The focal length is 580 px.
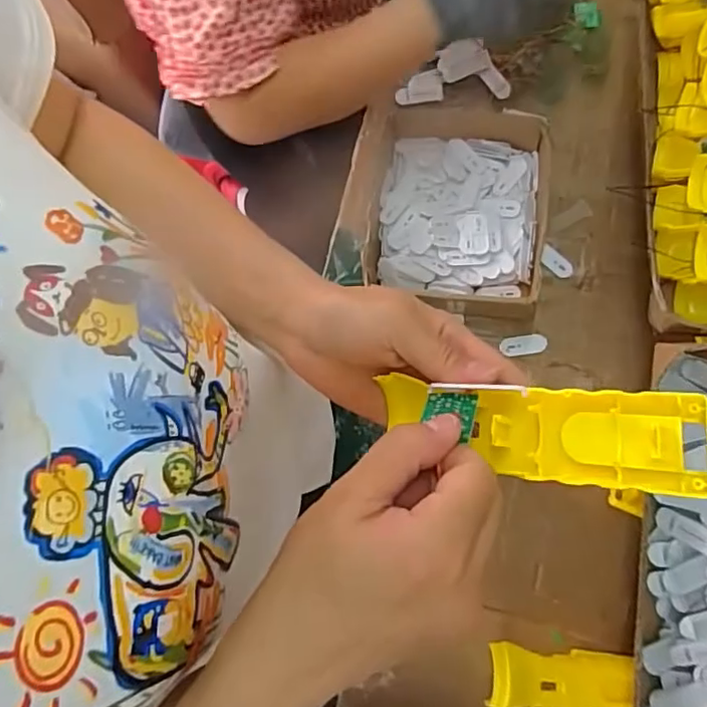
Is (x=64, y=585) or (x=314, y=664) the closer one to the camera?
(x=64, y=585)

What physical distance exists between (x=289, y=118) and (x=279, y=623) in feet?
1.491

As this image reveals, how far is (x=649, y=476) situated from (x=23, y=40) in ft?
1.125

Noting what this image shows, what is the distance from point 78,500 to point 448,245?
0.468m

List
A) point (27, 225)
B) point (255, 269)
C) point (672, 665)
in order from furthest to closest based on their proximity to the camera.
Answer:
point (672, 665), point (255, 269), point (27, 225)

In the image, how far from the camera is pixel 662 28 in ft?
1.654

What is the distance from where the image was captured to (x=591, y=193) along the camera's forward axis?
0.627 metres

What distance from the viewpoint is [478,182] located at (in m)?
0.622

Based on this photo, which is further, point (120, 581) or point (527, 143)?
point (527, 143)

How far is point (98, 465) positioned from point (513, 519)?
46.2 cm

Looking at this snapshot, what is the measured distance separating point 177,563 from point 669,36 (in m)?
0.597

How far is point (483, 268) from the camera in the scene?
599mm

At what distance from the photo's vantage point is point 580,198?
2.036 ft

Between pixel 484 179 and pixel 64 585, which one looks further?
pixel 484 179

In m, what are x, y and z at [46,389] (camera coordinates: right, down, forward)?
(-0.104, 0.010, 0.212)

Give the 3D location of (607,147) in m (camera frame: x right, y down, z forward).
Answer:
(0.298, -0.243, 0.632)

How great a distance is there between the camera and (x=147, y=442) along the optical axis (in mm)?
237

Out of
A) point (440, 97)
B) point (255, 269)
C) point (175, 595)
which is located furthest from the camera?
point (440, 97)

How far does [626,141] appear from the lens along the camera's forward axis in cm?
62.9

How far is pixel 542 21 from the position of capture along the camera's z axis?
471 mm

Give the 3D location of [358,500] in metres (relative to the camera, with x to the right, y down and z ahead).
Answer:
(0.003, 0.057, 0.245)

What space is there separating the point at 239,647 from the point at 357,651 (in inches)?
1.89

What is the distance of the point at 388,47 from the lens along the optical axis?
484mm
